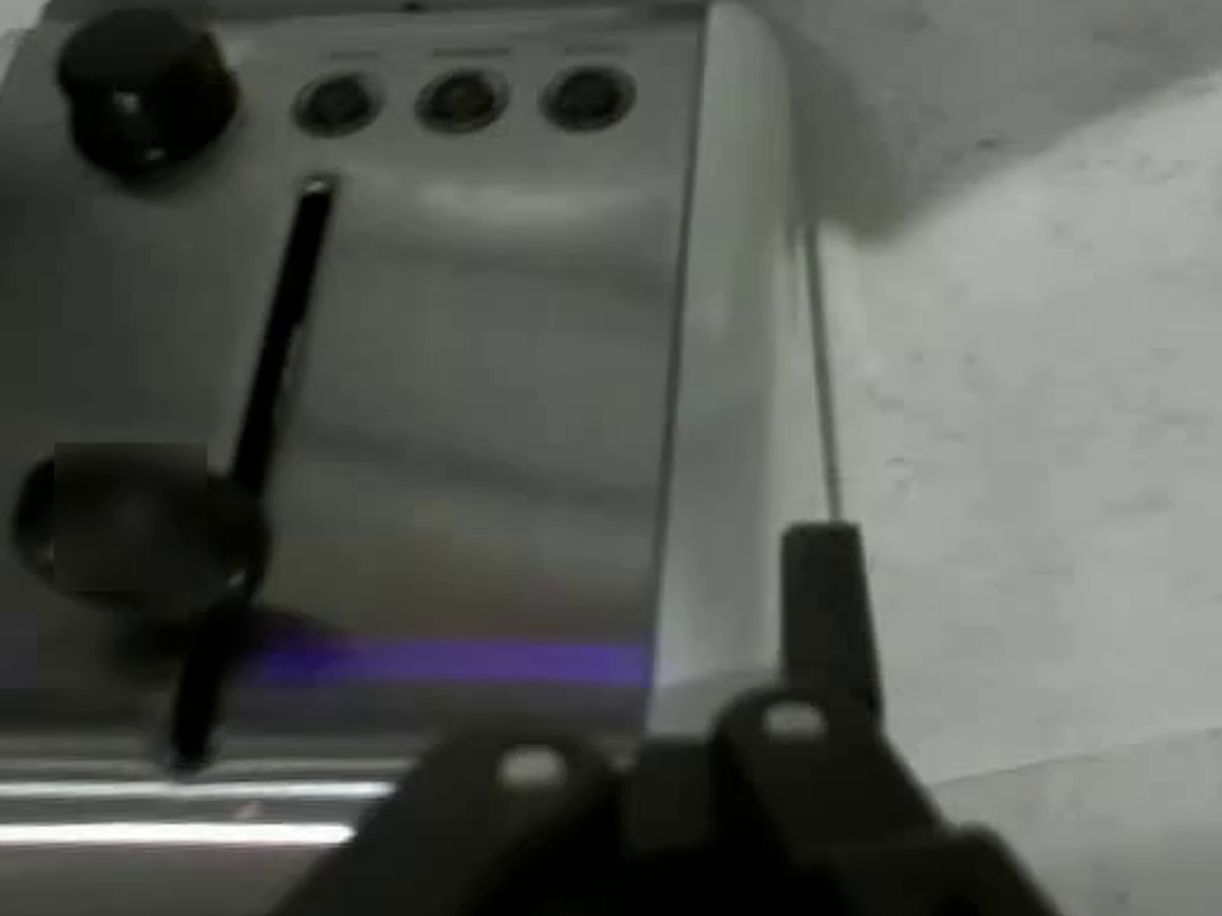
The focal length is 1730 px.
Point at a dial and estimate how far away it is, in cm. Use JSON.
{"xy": [144, 93], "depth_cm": 28.6}
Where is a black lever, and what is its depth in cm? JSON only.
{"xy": [140, 535], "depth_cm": 22.0}
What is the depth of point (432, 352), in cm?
26.9
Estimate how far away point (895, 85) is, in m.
0.36
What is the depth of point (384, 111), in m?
0.30
